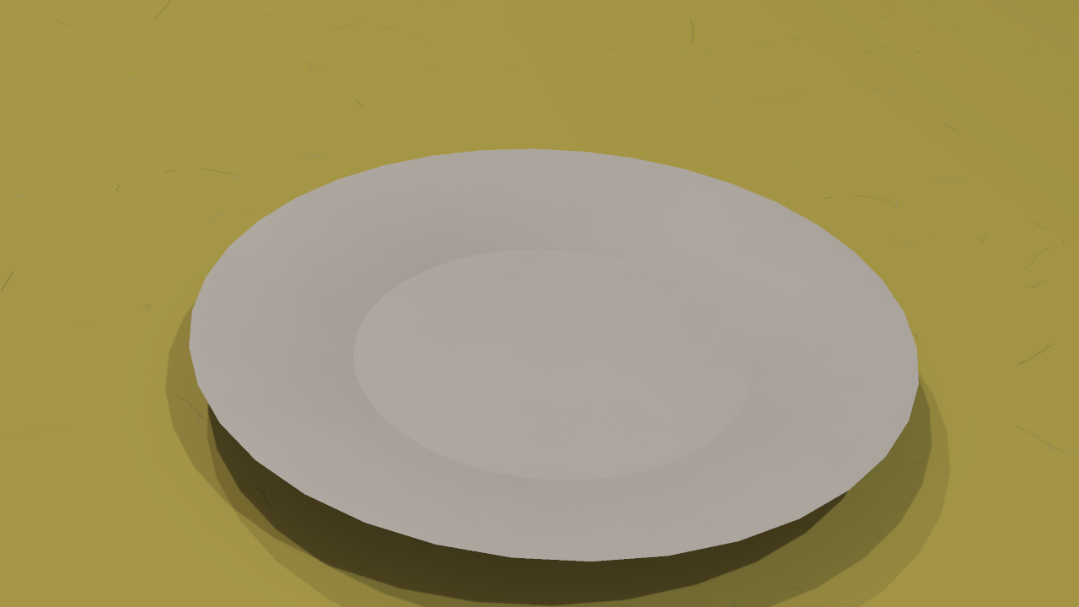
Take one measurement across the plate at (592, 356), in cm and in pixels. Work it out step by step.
Actual span ≈ 16.8 cm
Opposite edges: (190, 336), (917, 373)
Span in the image = √((917 − 190)² + (373 − 336)²) = 728 px
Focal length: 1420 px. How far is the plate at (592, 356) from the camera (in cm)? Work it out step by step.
Distance from the camera = focal length × actual span / span in the image = 1420 × 16.8 / 728 = 32.8 cm
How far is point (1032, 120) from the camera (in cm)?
48.7
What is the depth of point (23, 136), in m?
0.440
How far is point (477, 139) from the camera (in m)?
0.454
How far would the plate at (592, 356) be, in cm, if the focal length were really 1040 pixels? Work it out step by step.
Distance from the camera = focal length × actual span / span in the image = 1040 × 16.8 / 728 = 24.0 cm
